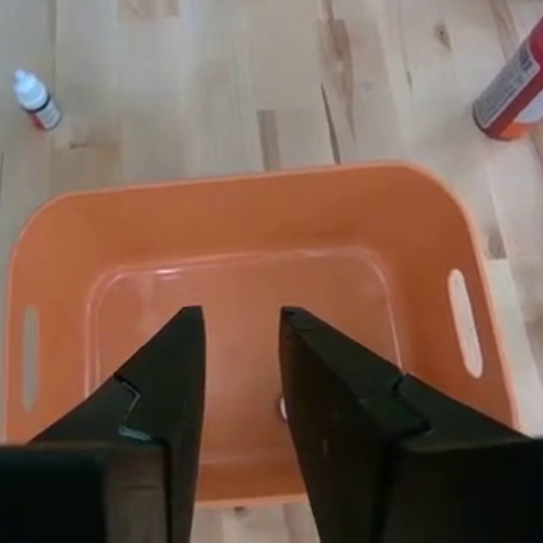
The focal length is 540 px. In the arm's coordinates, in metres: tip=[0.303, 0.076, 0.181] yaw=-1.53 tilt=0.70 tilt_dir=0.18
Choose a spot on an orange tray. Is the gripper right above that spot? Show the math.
Orange tray: pixel (343, 240)
Going straight down, the gripper lands at: (264, 394)
Gap right in the image ≈ 0.048 m
Gap up in the image ≈ 0.083 m
Image right, in the arm's axes = (cos(yaw), sin(yaw)) = (cos(-1.53), sin(-1.53)) = (0.041, -0.999)
Image up, in the arm's axes = (-sin(yaw), cos(yaw)) = (0.999, 0.041)
Move = gap right × image right + gap up × image up = 0.048 × (0.041, -0.999) + 0.083 × (0.999, 0.041) = (0.085, -0.045) m
Target = tip + move = (0.303, 0.076) + (0.085, -0.045) = (0.388, 0.031) m
Distance to move = √(0.085² + (-0.045)²) = 0.096 m
Lined up (within 0.02 m)? 0.096 ≥ 0.02, so no
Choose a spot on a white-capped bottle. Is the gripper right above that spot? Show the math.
White-capped bottle: pixel (33, 97)
Going straight down, the gripper lands at: (264, 394)
Gap right in the image ≈ -0.129 m
Gap up in the image ≈ 0.170 m
Image right, in the arm's axes = (cos(yaw), sin(yaw)) = (cos(-1.53), sin(-1.53)) = (0.041, -0.999)
Image up, in the arm's axes = (-sin(yaw), cos(yaw)) = (0.999, 0.041)
Move = gap right × image right + gap up × image up = -0.129 × (0.041, -0.999) + 0.170 × (0.999, 0.041) = (0.165, 0.136) m
Target = tip + move = (0.303, 0.076) + (0.165, 0.136) = (0.468, 0.212) m
Distance to move = √(0.165² + 0.136²) = 0.214 m
Lined up (within 0.02 m)? 0.214 ≥ 0.02, so no
